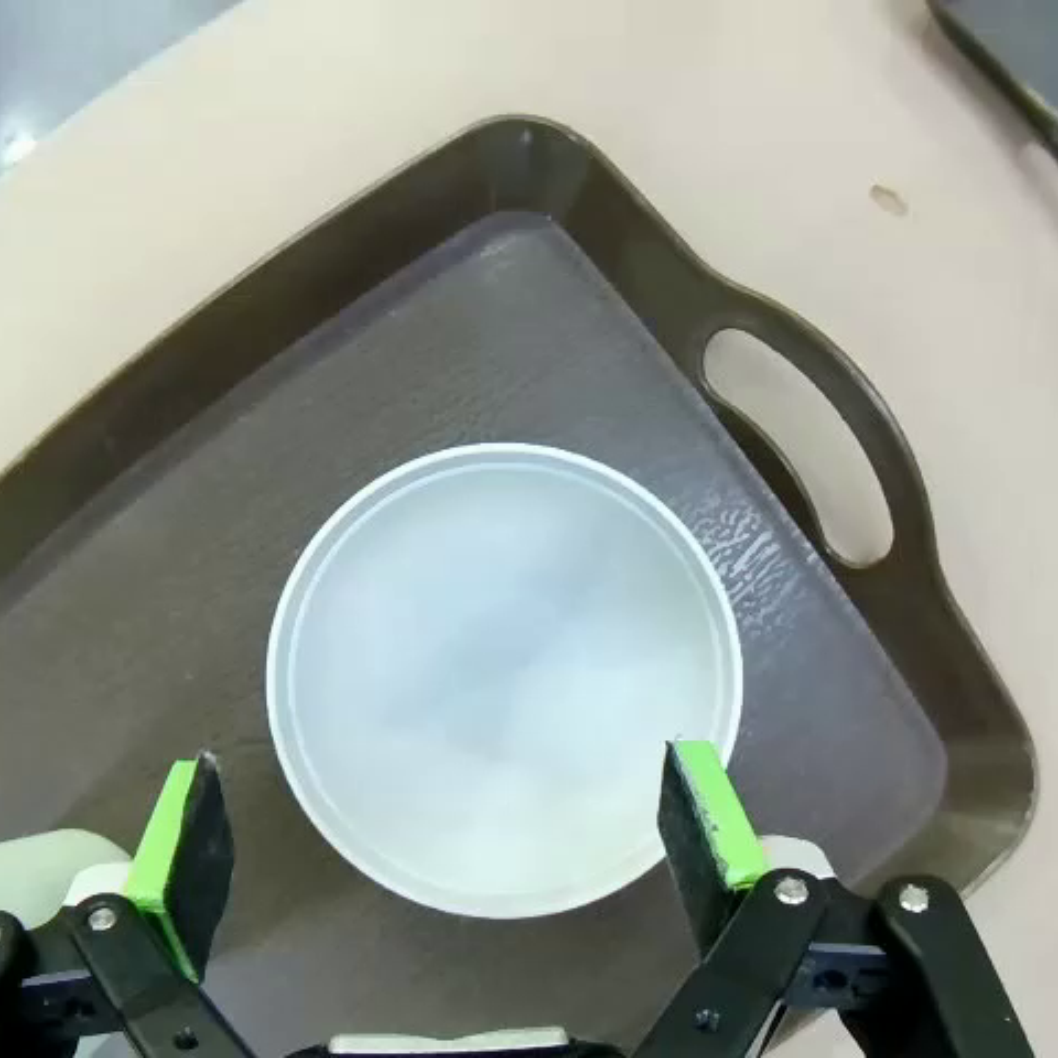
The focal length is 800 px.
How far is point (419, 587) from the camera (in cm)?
23.2
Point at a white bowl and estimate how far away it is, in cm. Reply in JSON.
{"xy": [499, 629], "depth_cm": 23.2}
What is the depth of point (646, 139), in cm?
26.2
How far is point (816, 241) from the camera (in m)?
0.254
